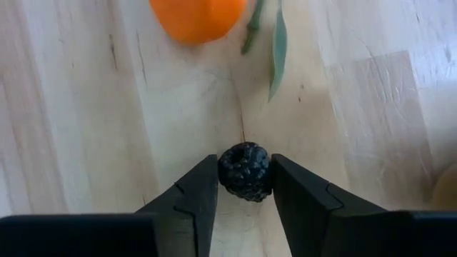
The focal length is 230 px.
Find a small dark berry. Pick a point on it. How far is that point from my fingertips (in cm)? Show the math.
Where the fingertips would meet: pixel (250, 167), depth ≈ 10.9 cm
Small dark berry: pixel (243, 171), depth ≈ 9.0 cm
Forward = object depth - fingertip depth = 9.0 - 10.9 = -1.9 cm
Right of the fingertips ≈ -0.4 cm
Down from the fingertips ≈ -0.1 cm
Total distance = √(forward² + right² + down²) = √((-1.9)² + (-0.4)² + (-0.1)²) = 1.9 cm
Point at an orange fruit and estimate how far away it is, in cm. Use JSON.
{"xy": [196, 17], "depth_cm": 8.1}
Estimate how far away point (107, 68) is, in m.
0.109
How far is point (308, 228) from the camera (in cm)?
6.9
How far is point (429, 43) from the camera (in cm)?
11.3
